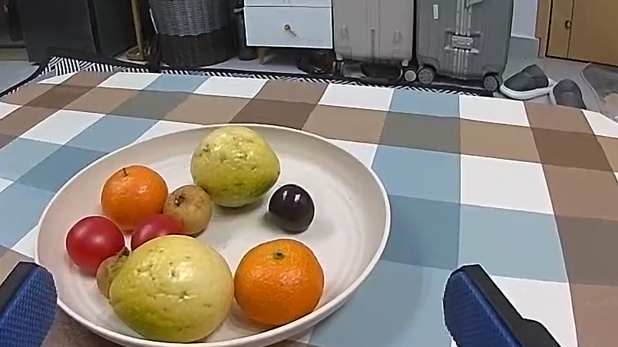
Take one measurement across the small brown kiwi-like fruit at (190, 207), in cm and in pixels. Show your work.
Real size ≈ 2.7 cm
Edges: (173, 191), (208, 224)
Apparent size = √((208 − 173)² + (224 − 191)²) = 48 px
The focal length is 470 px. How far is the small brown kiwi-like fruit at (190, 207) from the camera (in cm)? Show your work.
Distance = focal length × real size / apparent size = 470 × 2.7 / 48 = 26.4 cm
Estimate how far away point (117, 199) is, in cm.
26.8
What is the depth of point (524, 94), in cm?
155.4
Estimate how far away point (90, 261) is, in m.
0.236
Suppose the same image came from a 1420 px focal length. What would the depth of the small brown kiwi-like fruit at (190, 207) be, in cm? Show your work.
Distance = focal length × real size / apparent size = 1420 × 2.7 / 48 = 79.9 cm
